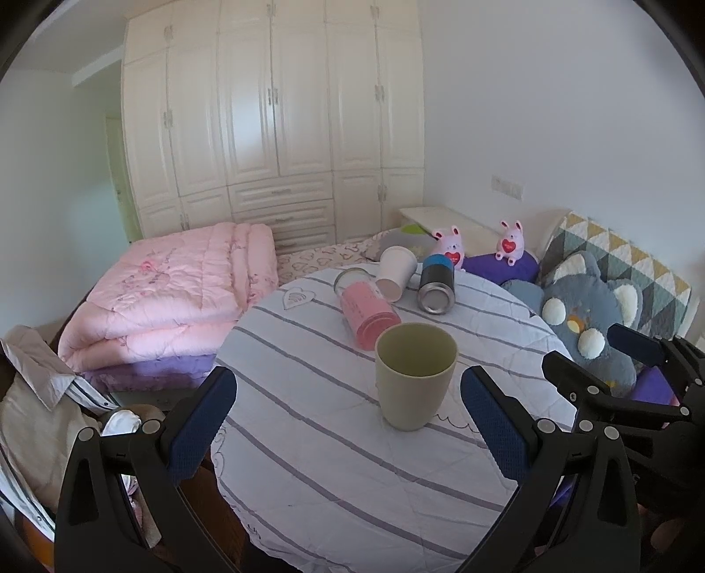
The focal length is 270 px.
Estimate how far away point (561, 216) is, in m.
0.848
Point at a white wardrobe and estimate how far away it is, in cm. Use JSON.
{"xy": [282, 114], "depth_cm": 159.8}
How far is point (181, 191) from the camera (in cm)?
165.0
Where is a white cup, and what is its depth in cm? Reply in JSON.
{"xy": [397, 261], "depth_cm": 48.5}
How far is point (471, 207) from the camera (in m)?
1.618
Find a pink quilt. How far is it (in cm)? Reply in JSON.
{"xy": [175, 295], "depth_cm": 79.8}
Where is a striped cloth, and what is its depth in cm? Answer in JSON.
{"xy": [331, 490], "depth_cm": 20.6}
